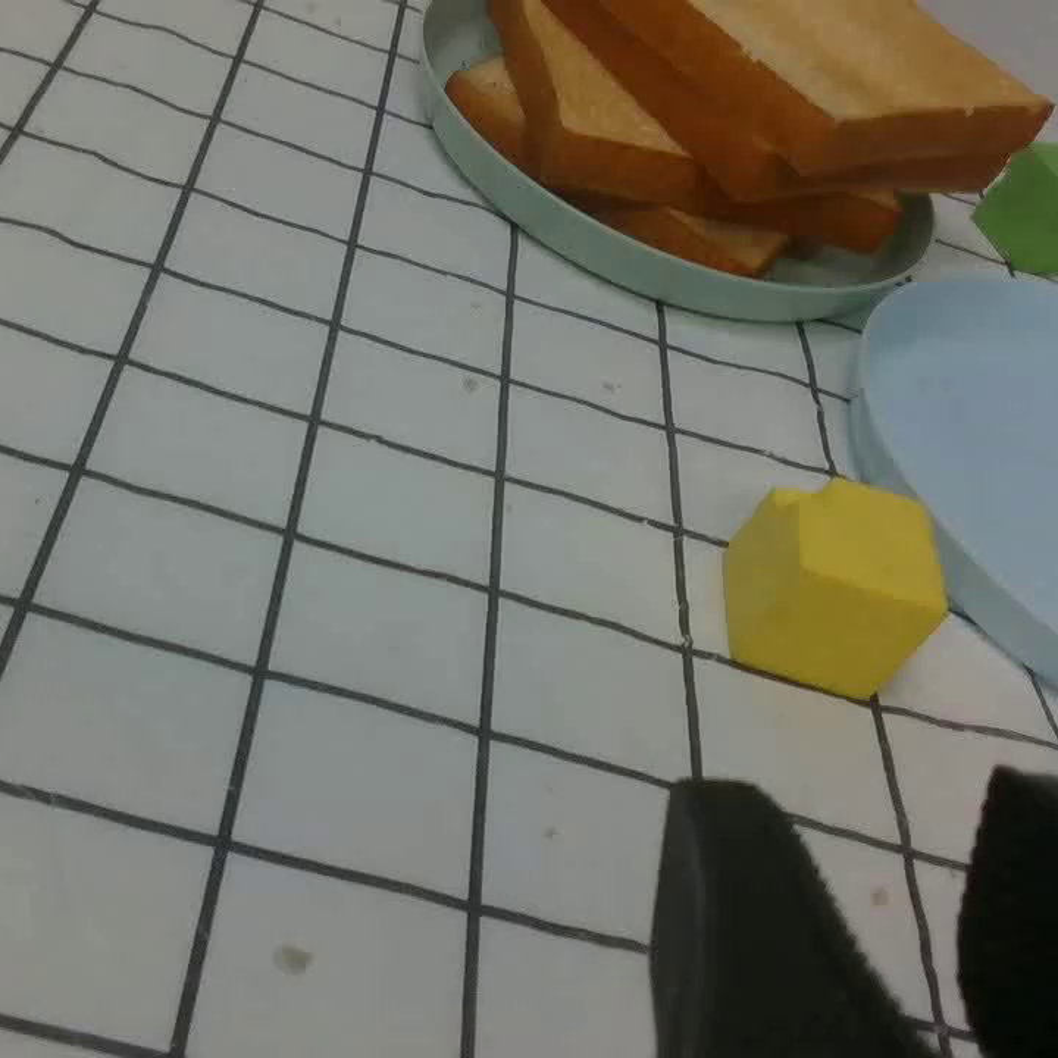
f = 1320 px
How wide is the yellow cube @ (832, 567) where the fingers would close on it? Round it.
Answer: Approx. 2 inches.
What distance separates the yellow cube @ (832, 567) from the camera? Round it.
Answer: Approx. 11 inches.
